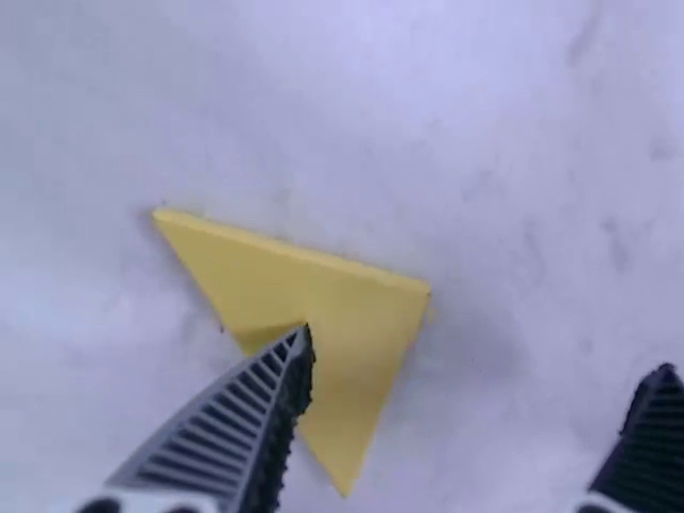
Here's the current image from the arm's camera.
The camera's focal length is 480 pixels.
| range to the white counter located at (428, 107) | 0.118m |
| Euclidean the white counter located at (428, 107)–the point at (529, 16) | 0.031m |
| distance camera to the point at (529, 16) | 0.114m |
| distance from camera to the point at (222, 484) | 0.080m |
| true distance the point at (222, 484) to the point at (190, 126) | 0.079m |
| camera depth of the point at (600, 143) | 0.124m |
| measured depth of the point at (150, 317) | 0.128m |
